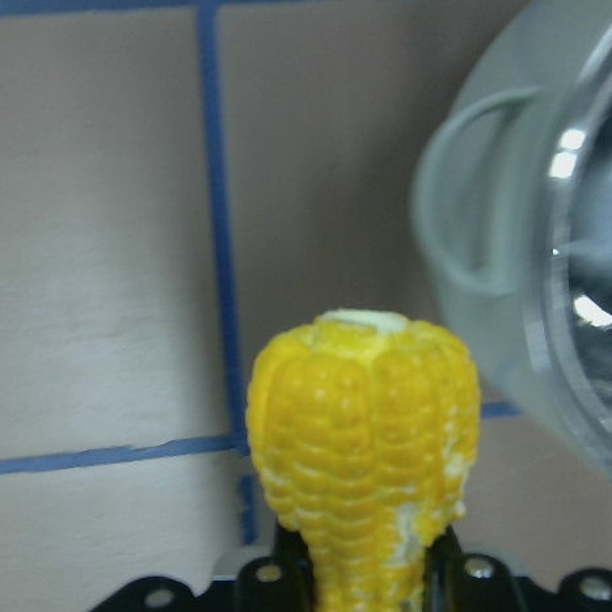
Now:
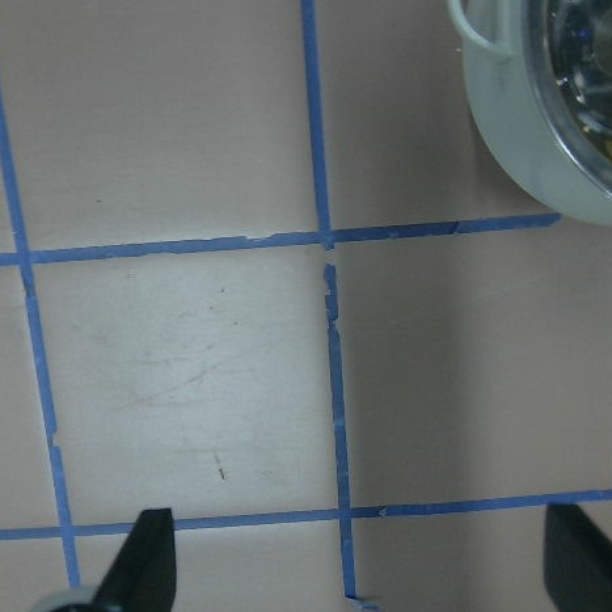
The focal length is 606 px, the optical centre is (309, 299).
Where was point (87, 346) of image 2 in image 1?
out of view
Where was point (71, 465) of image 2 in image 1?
out of view
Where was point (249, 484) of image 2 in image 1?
out of view
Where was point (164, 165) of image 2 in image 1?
out of view
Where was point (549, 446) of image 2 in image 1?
out of view
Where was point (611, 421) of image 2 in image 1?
out of view
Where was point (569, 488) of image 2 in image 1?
out of view
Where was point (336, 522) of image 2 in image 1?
out of view
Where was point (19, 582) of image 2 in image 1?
out of view
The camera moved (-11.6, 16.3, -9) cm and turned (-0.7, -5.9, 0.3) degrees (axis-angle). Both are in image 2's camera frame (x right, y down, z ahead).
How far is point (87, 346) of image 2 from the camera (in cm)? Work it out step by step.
In image 1: out of view, so can't triangulate
Estimated depth ≈ 49.1 cm
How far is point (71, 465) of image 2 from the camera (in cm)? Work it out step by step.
In image 1: out of view, so can't triangulate
Estimated depth ≈ 51.0 cm
